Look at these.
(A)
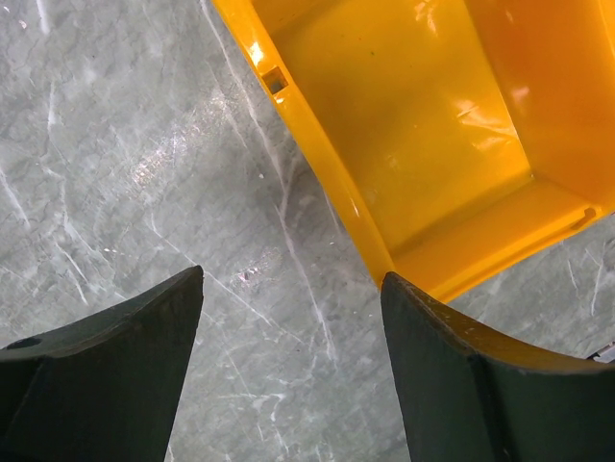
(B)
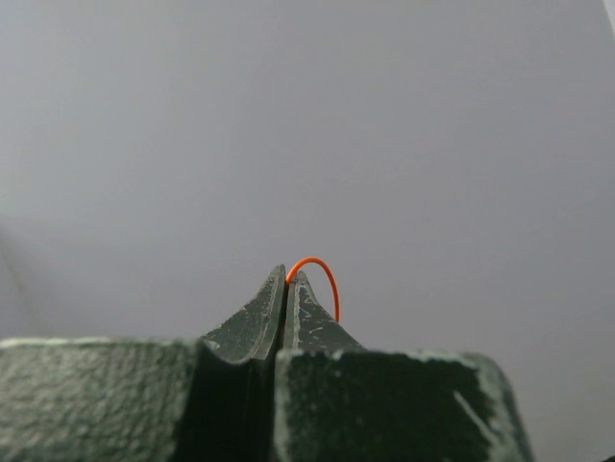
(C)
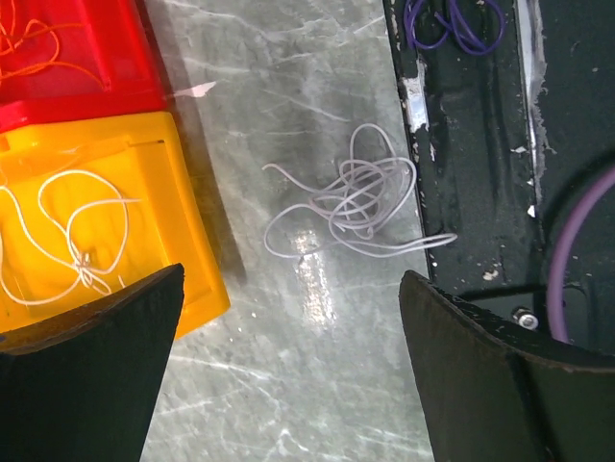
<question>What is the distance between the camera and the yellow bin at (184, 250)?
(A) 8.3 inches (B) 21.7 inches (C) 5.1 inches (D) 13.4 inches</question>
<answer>A</answer>
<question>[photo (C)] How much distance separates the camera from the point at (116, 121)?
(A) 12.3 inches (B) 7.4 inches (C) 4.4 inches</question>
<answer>B</answer>
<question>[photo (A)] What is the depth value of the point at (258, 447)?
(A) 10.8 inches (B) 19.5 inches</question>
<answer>A</answer>
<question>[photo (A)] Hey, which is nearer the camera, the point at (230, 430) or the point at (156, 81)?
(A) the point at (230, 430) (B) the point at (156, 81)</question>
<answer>B</answer>
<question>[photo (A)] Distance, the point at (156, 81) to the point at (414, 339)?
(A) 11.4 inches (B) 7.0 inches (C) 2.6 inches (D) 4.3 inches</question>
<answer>B</answer>
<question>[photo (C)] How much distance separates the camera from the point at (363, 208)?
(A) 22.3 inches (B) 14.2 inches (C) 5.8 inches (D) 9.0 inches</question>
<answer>D</answer>
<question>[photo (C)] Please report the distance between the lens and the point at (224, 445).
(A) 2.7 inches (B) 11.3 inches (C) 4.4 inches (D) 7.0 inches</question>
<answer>B</answer>
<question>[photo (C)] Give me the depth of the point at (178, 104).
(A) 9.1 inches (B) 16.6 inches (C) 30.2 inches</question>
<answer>A</answer>
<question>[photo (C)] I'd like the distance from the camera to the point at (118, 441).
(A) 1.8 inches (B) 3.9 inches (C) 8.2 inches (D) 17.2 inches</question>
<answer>B</answer>
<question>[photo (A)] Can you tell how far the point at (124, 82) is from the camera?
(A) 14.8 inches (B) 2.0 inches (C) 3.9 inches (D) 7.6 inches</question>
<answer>D</answer>
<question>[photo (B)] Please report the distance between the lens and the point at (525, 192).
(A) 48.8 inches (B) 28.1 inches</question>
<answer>B</answer>
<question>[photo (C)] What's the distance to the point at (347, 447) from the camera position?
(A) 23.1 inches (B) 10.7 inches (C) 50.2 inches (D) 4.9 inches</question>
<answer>B</answer>
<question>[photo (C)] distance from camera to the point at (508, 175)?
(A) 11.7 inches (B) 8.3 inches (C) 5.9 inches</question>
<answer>B</answer>
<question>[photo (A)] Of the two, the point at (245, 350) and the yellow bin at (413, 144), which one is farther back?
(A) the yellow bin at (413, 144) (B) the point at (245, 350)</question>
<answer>B</answer>
